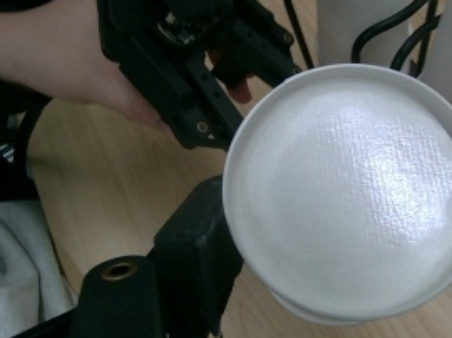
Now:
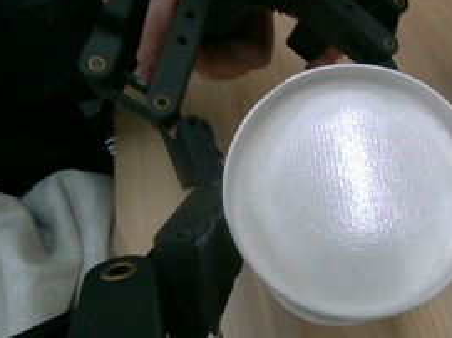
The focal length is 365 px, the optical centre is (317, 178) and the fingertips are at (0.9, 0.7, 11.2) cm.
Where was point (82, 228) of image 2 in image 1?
[30, 250]
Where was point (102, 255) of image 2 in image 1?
[57, 270]
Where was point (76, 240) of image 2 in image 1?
[27, 260]
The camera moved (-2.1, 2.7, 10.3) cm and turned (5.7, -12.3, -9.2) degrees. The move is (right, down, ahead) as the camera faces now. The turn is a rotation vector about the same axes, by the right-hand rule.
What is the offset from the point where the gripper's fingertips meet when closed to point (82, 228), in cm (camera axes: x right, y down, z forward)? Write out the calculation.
Same point in image 1: (30, 250)
Lens distortion: small
With the camera's turn undone = (30, 250) rotated by (-5.7, 12.3, 9.2) degrees = (127, 240)
Disparity in x = 127 − 82 = 45 px
Pixels from centre = 127 − 317 = -190 px
Depth = (focal length × move right − pixels from centre × move ahead) / disparity = (365 × (-2.1) − (-190) × 10.3) / 45 = (-766.5 − (-1957)) / 45 = 1190.5 / 45 = 26.5 cm
Right of the camera = (x − centre x) × depth / focal length = (82 − 317) × 26.5 / 365 = -17.1 cm
Down from the camera = (y − centre y) × depth / focal length = (228 − 178) × 26.5 / 365 = 3.6 cm
From the fingertips = (right, down, depth) − fingertips = (-17.1, 3.6, 26.5) − (0.9, 0.7, 11.2) = (-18.0, 2.9, 15.3) cm
Between the fingers? no
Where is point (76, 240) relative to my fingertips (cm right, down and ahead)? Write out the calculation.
Same point in image 1: (27, 260)
Lens distortion: small
With the camera's turn undone = (27, 260) rotated by (-5.7, 12.3, 9.2) degrees = (123, 249)
Disparity in x = 123 − 76 = 47 px
Pixels from centre = 123 − 317 = -194 px
Depth = (focal length × move right − pixels from centre × move ahead) / disparity = (365 × (-2.1) − (-194) × 10.3) / 47 = (-766.5 − (-1998.2)) / 47 = 1231.7 / 47 = 26.2 cm
Right of the camera ≈ -17.5 cm
Down from the camera ≈ 4.5 cm
From the fingertips = (right, down, depth) − fingertips = (-17.5, 4.5, 26.2) − (0.9, 0.7, 11.2) = (-18.4, 3.8, 15.0) cm
Between the fingers? no
